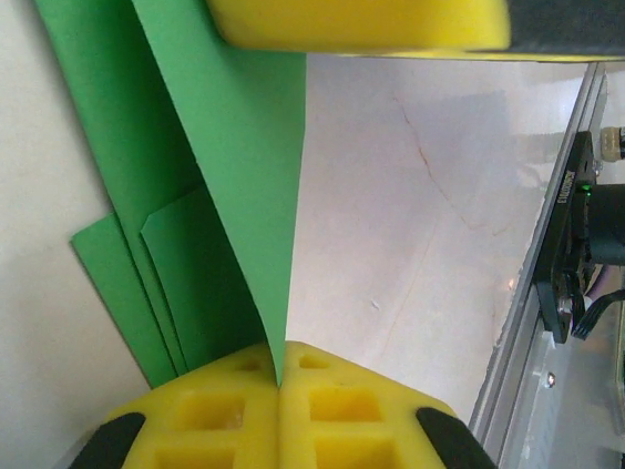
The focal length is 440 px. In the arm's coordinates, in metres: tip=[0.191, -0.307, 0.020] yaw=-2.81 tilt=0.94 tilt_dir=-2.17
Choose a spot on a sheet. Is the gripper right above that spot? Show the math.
Sheet: at (229, 148)
Where the gripper would land: (257, 358)
Gap right in the picture ≈ -0.026 m
Gap up in the picture ≈ 0.043 m
Picture right, in the arm's axes = (cos(yaw), sin(yaw)) = (cos(-2.81), sin(-2.81)) = (-0.946, -0.326)
Picture up, in the arm's axes = (-sin(yaw), cos(yaw)) = (0.326, -0.946)
Move = gap right · picture right + gap up · picture up = -0.026 · (-0.946, -0.326) + 0.043 · (0.326, -0.946) = (0.039, -0.032) m
Target = tip + move = (0.191, -0.307) + (0.039, -0.032) = (0.230, -0.339) m
Length of the move = √(0.039² + (-0.032)²) = 0.050 m
Lined up (within 0.02 m)? 0.050 ≥ 0.02, so no
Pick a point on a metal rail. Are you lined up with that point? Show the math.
Metal rail: at (522, 335)
Where the gripper would land: (257, 358)
Gap right in the picture ≈ 0.221 m
Gap up in the picture ≈ -0.037 m (measured in the arm's xy plane; from this camera angle, the point appears above the landing spot)
Picture right, in the arm's axes = (cos(yaw), sin(yaw)) = (cos(-2.81), sin(-2.81)) = (-0.946, -0.326)
Picture up, in the arm's axes = (-sin(yaw), cos(yaw)) = (0.326, -0.946)
Move = gap right · picture right + gap up · picture up = 0.221 · (-0.946, -0.326) + (-0.037) · (0.326, -0.946) = (-0.221, -0.037) m
Target = tip + move = (0.191, -0.307) + (-0.221, -0.037) = (-0.030, -0.344) m
Length of the move = √((-0.221)² + (-0.037)²) = 0.224 m
Lined up (within 0.02 m)? 0.224 ≥ 0.02, so no
